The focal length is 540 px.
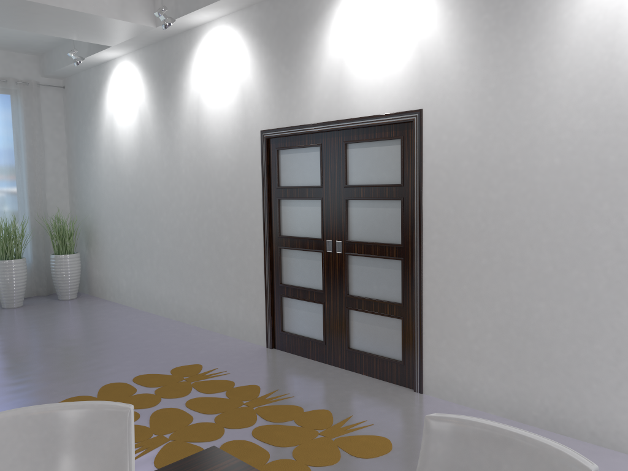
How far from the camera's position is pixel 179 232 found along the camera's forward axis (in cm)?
617

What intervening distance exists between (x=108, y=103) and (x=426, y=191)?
5025 mm

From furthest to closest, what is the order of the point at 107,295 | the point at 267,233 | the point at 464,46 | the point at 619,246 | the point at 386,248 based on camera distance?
1. the point at 107,295
2. the point at 267,233
3. the point at 386,248
4. the point at 464,46
5. the point at 619,246

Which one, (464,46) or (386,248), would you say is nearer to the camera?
(464,46)

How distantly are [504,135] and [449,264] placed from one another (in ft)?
3.06

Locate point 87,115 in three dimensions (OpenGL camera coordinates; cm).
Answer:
(-318, 168, -763)

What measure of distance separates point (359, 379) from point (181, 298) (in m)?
2.75

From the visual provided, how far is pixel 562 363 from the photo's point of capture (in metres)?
3.27

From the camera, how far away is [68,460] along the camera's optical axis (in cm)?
183

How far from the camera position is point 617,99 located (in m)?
2.95

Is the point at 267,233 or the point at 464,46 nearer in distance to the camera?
the point at 464,46

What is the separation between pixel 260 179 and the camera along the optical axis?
511 centimetres

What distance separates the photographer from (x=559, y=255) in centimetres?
323

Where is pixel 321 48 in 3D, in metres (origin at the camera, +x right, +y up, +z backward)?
(0.06, 1.53, -4.44)

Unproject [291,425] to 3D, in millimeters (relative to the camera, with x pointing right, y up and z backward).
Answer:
(-145, -1227, -3514)

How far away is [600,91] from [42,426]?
312cm

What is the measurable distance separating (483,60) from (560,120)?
2.12ft

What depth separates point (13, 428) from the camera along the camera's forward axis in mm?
1801

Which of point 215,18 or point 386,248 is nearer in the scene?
point 386,248

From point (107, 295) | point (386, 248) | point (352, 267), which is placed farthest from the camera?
point (107, 295)

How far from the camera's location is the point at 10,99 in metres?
7.57

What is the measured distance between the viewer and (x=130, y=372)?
459cm

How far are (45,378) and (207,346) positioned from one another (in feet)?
4.73
